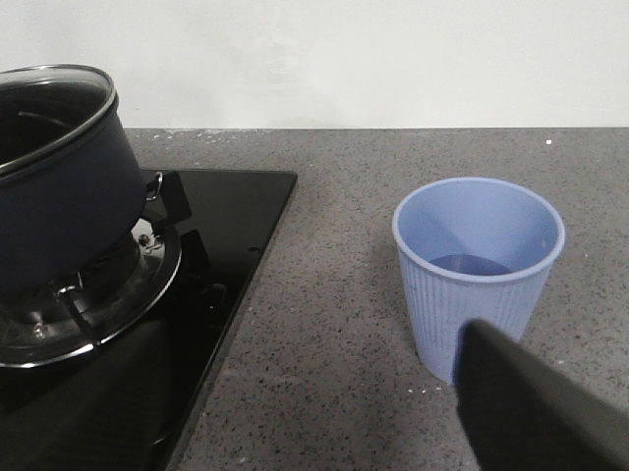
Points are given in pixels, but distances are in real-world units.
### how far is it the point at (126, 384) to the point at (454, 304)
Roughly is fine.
The actual distance between the point at (126, 384) and the point at (454, 304) is close to 179 mm.

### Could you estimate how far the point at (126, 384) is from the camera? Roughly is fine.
The distance from the camera to the point at (126, 384) is 93 mm.

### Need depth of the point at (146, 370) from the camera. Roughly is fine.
The distance from the camera to the point at (146, 370) comes out to 102 mm.

